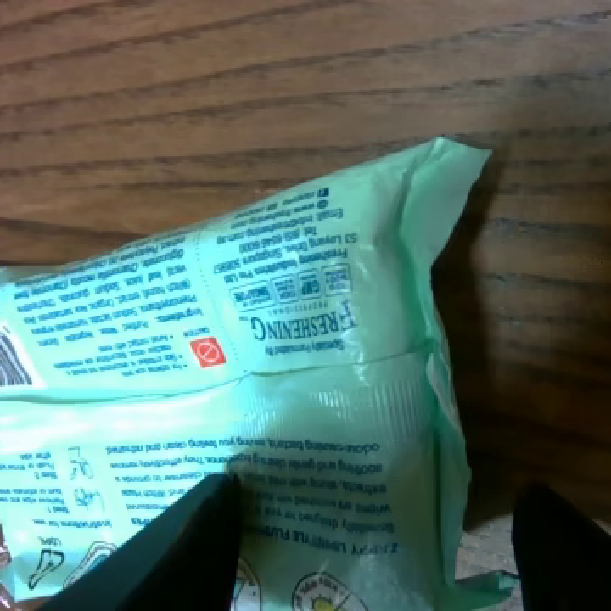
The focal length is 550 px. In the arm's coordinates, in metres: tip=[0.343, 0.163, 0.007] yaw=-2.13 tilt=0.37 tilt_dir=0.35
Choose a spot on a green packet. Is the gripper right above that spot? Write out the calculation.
Green packet: pixel (226, 348)
Going straight down, the gripper lands at: (381, 505)
Gap right in the image ~ -0.026 m
Gap up in the image ~ 0.028 m
Image right, in the arm's axes = (cos(yaw), sin(yaw)) = (cos(-2.13), sin(-2.13)) = (-0.531, -0.848)
Image up, in the arm's axes = (-sin(yaw), cos(yaw)) = (0.848, -0.531)
Move = gap right * image right + gap up * image up = -0.026 * (-0.531, -0.848) + 0.028 * (0.848, -0.531) = (0.038, 0.007) m
Target = tip + move = (0.343, 0.163) + (0.038, 0.007) = (0.381, 0.170) m
Distance to move = sqrt(0.038**2 + 0.007**2) = 0.039 m
Lined up (within 0.02 m)? 0.039 >= 0.02, so no
